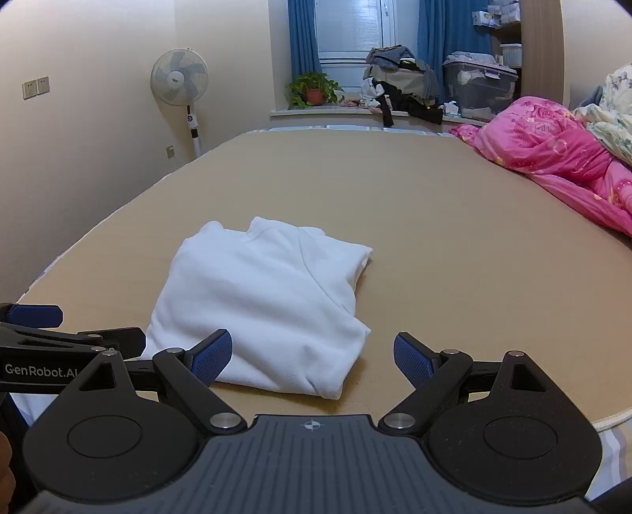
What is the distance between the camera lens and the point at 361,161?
91.8cm

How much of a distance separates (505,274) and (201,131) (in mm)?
2280

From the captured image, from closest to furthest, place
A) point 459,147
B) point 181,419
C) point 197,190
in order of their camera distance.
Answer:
point 181,419, point 197,190, point 459,147

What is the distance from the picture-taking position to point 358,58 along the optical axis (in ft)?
6.865

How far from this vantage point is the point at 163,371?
3.00 inches

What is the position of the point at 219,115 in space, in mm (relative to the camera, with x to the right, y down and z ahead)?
(-778, -1156, 1946)

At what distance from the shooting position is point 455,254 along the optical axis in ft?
1.538

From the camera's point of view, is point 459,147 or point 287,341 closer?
point 287,341

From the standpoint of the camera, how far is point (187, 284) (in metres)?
0.316

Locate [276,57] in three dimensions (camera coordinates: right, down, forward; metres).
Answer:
(-0.342, -1.563, 1.796)

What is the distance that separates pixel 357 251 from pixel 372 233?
0.120 meters

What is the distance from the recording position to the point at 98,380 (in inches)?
2.67

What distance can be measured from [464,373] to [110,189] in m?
2.021

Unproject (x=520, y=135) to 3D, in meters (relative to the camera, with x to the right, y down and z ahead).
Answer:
(0.762, -0.512, 0.875)

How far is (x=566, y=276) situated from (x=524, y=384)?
1.708 feet

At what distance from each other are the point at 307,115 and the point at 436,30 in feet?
4.608

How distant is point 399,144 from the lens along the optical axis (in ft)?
3.764

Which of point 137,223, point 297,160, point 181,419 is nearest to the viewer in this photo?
point 181,419

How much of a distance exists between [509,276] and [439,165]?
61.1cm

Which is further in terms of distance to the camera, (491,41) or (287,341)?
(491,41)

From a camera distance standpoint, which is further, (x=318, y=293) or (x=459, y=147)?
(x=459, y=147)

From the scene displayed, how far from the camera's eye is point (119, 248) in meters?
0.513

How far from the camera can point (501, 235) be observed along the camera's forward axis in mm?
526
